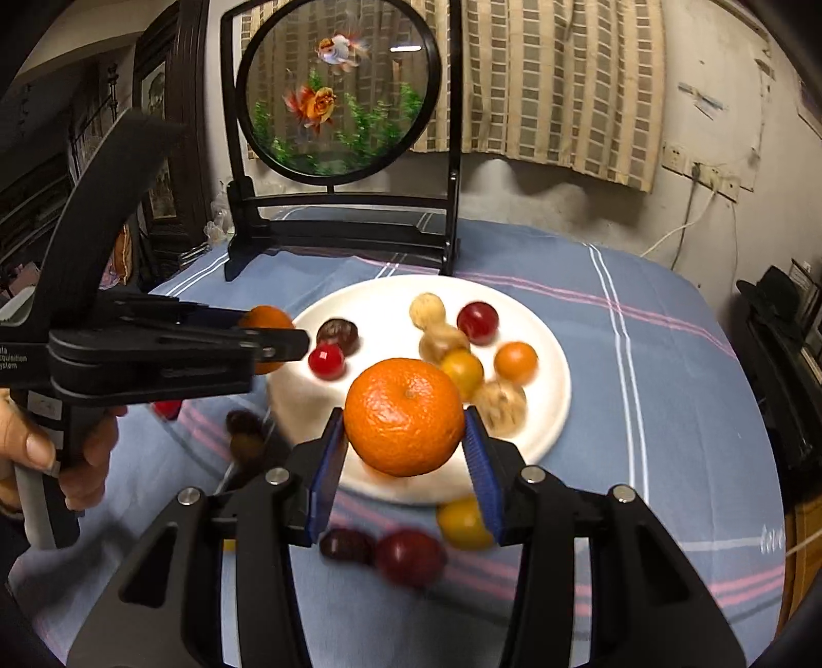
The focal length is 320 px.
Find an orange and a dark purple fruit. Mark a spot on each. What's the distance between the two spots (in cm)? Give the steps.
Orange: at (404, 418), depth ~ 9.8 cm
Dark purple fruit: at (340, 332), depth ~ 29.0 cm
Gap across the image ~ 6.7 cm
Depth gap = 29.0 - 9.8 = 19.2 cm
Straight-line distance = sqrt(gap across the image**2 + depth gap**2) = sqrt(6.7**2 + 19.2**2) = 20.3 cm
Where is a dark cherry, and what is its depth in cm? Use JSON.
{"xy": [409, 557], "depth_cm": 13.8}
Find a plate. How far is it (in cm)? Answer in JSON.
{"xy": [303, 400], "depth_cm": 25.0}
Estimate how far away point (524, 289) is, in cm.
37.1
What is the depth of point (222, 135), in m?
1.086
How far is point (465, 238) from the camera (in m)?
0.500
